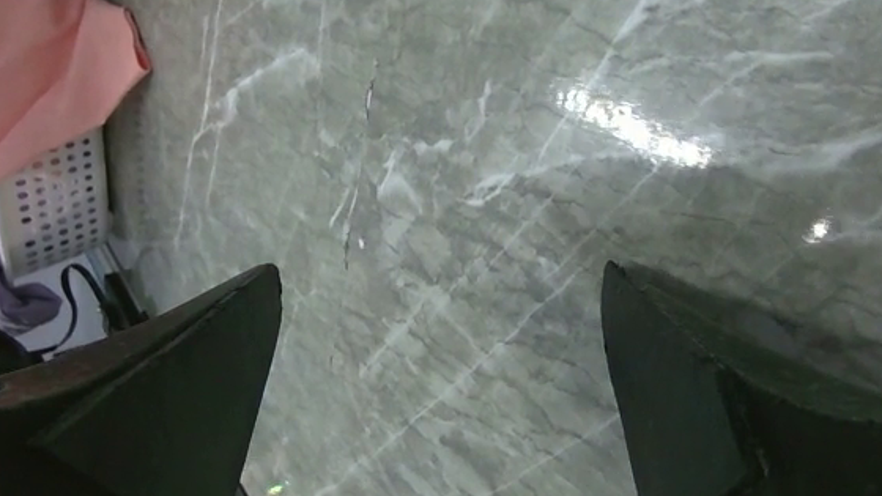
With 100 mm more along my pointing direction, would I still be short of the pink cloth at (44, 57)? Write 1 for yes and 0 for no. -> 1
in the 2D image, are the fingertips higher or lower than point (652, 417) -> higher
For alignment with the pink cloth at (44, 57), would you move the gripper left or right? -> left
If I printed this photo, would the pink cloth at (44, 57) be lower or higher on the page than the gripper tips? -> higher
